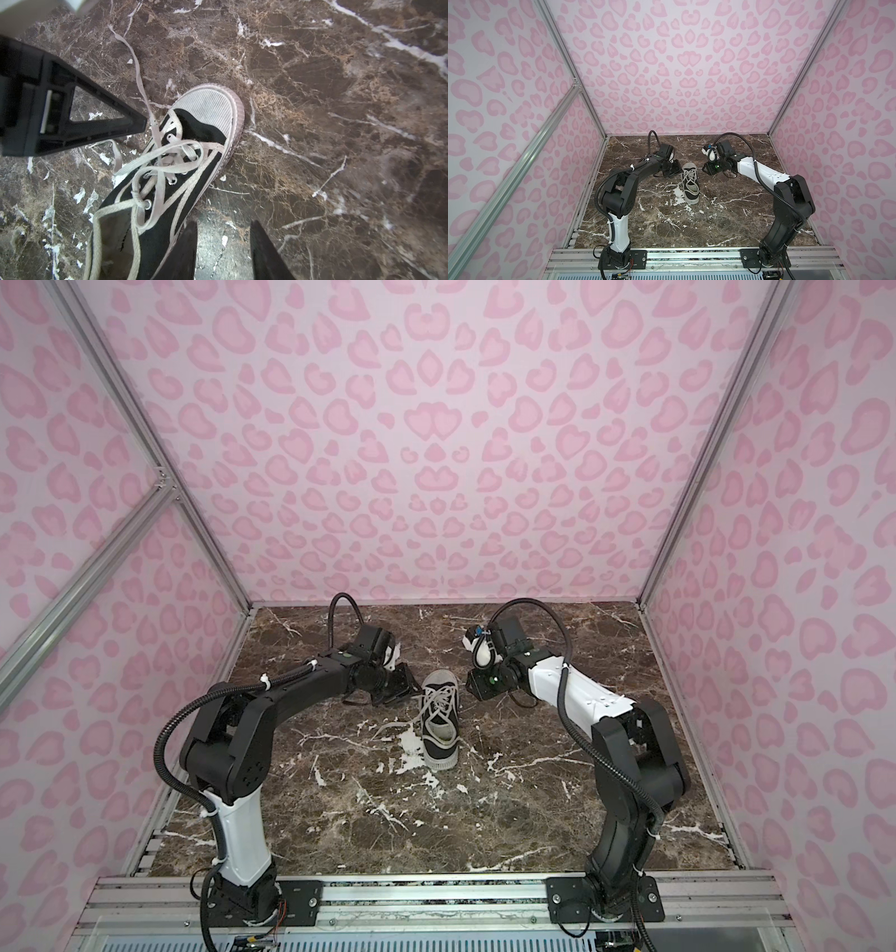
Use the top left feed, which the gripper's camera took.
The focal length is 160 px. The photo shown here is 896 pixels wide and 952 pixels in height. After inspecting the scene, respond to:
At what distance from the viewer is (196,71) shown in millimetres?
227

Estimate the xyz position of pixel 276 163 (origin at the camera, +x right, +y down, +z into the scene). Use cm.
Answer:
(6.4, 2.5, 18.7)

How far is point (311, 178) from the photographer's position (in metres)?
0.177

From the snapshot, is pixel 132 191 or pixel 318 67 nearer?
pixel 132 191

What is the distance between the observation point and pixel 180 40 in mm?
239

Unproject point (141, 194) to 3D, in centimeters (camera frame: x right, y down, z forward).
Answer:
(-7.5, 4.6, 14.3)

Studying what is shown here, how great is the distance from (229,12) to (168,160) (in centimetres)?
21.3

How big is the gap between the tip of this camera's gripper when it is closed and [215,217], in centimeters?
10.8

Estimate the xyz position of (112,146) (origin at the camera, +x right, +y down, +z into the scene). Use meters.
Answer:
(-0.170, 0.008, 0.242)

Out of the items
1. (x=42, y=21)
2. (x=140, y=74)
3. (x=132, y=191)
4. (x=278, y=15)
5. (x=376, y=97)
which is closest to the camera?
(x=132, y=191)

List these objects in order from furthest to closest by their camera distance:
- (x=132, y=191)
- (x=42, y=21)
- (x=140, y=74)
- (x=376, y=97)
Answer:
(x=42, y=21) → (x=140, y=74) → (x=376, y=97) → (x=132, y=191)

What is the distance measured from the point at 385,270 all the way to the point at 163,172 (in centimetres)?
23.4

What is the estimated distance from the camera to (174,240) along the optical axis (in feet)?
0.533

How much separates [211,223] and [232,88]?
16.5cm

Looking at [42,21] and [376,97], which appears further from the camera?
[42,21]

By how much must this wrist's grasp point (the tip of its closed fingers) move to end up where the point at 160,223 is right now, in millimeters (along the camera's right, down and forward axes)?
(-57, 22, 51)

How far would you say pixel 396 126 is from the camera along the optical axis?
165mm

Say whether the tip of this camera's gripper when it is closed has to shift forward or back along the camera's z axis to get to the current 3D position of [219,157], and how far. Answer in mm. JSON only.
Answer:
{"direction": "forward", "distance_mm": 73}

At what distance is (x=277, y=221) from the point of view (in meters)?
0.179

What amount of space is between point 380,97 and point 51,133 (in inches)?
12.02

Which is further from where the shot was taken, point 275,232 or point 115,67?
point 115,67

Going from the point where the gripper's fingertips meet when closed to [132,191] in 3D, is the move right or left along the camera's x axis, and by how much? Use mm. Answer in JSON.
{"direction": "left", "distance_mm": 80}

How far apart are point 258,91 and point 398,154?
159 mm

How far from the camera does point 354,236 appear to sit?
161mm

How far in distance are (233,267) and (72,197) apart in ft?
0.870

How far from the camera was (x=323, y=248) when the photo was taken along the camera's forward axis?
16.6 cm

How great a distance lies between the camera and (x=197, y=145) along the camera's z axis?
163 millimetres
